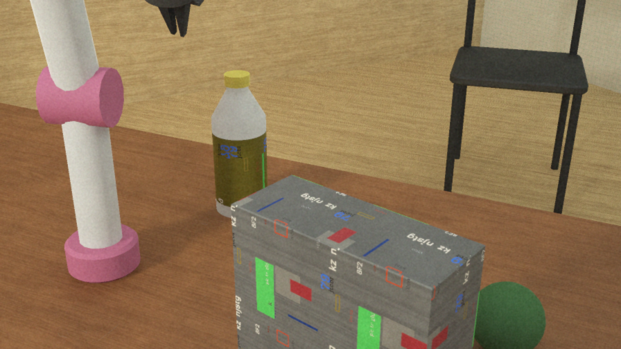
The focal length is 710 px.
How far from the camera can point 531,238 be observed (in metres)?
0.831

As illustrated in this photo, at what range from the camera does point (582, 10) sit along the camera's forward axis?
2510mm

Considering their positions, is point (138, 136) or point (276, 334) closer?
point (276, 334)

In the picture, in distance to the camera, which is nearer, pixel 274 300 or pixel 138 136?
pixel 274 300

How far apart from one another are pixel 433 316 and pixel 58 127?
3.003 feet

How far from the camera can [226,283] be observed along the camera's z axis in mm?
744

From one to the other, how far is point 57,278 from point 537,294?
501 mm

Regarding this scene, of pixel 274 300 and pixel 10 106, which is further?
pixel 10 106

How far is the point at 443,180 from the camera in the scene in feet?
8.808

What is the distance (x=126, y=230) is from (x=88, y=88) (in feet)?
0.595

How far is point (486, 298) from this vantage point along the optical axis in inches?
24.43

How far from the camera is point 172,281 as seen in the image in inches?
29.40

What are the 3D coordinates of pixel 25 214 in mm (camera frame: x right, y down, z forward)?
(-354, 50, 881)

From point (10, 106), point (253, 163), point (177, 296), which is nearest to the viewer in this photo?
point (177, 296)

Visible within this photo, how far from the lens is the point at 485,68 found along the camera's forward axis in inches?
95.19

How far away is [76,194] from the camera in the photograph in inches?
28.20

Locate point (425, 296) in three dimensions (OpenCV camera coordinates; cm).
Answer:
(6.2, 6.5, 38.0)

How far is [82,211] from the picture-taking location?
2.372 ft

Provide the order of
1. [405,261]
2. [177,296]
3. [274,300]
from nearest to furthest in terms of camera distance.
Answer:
[405,261] → [274,300] → [177,296]

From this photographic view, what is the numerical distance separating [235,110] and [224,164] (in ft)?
0.225

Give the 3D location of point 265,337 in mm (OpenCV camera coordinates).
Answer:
(-31, 112, 487)

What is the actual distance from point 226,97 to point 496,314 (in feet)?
1.310

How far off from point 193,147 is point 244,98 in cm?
27.4
